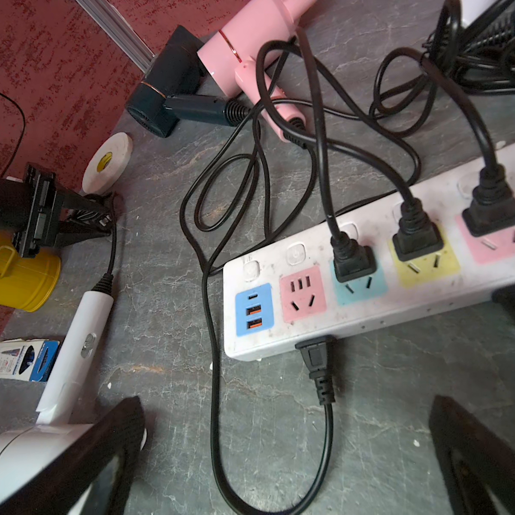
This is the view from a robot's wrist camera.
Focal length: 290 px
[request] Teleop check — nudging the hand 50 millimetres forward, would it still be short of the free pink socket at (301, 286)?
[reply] Yes.
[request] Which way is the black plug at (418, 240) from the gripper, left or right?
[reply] Right.
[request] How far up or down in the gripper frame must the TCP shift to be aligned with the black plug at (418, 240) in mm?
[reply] Up 18 millimetres.
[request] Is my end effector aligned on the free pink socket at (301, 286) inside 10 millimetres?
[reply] No.
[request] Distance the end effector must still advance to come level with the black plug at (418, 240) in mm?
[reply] ~92 millimetres.
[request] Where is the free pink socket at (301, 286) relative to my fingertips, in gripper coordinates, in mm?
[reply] Right 10 millimetres; down 29 millimetres; forward 119 millimetres.
